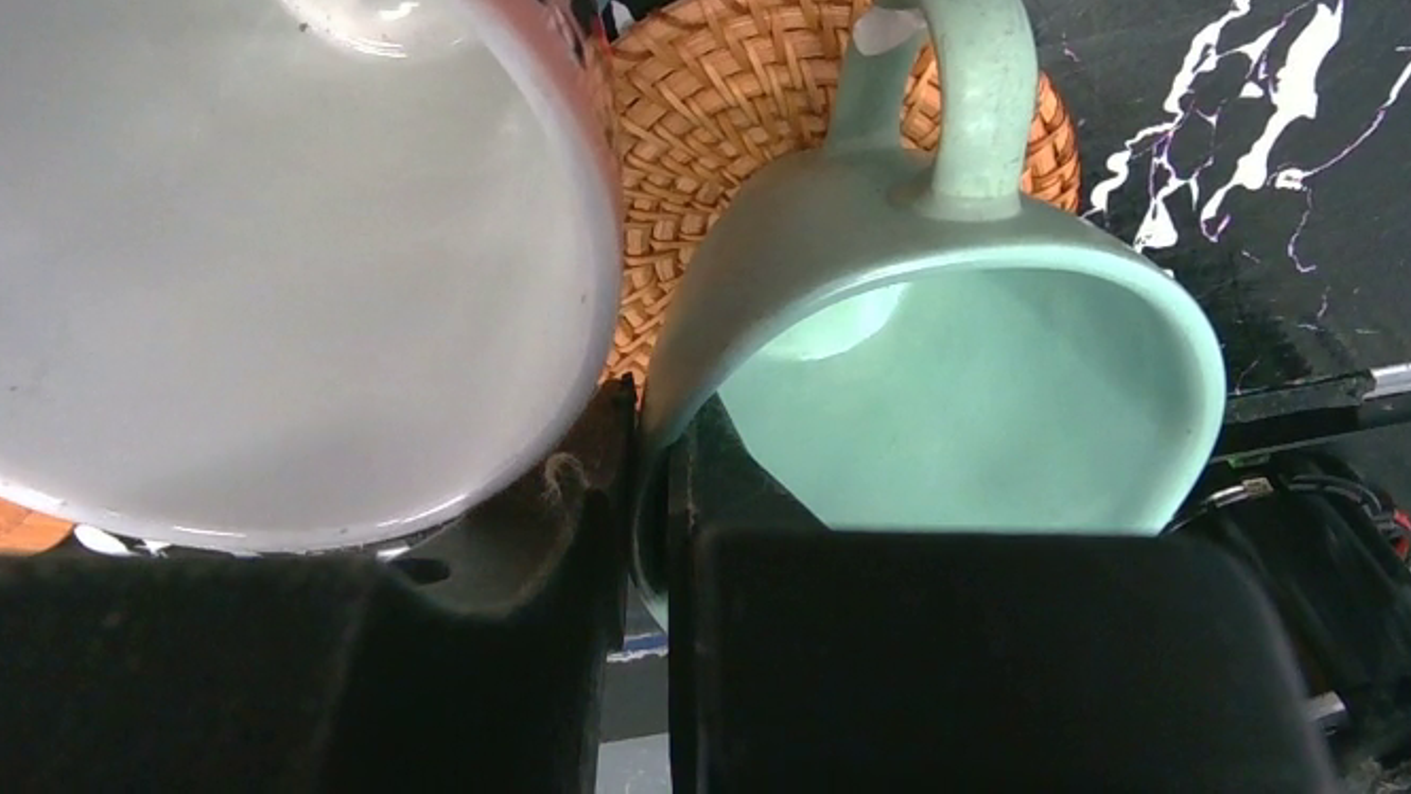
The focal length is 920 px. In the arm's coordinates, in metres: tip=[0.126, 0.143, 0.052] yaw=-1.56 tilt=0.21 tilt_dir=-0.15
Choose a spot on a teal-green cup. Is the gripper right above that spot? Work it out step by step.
Teal-green cup: at (960, 364)
Spot straight below the gripper: (651, 266)
Offset right in the picture ≈ 0.055 m
Offset up in the picture ≈ -0.007 m
Picture right, in the arm's axes = (cos(yaw), sin(yaw)) = (cos(-1.56), sin(-1.56)) = (0.011, -1.000)
Picture up, in the arm's axes = (-sin(yaw), cos(yaw)) = (1.000, 0.011)
Move = offset right × picture right + offset up × picture up = 0.055 × (0.011, -1.000) + (-0.007) × (1.000, 0.011) = (-0.006, -0.055) m
Target = tip + move = (0.126, 0.143) + (-0.006, -0.055) = (0.120, 0.088) m
Distance to move = √((-0.006)² + (-0.055)²) = 0.055 m
Lined up (within 0.02 m)? 0.055 ≥ 0.02, so no
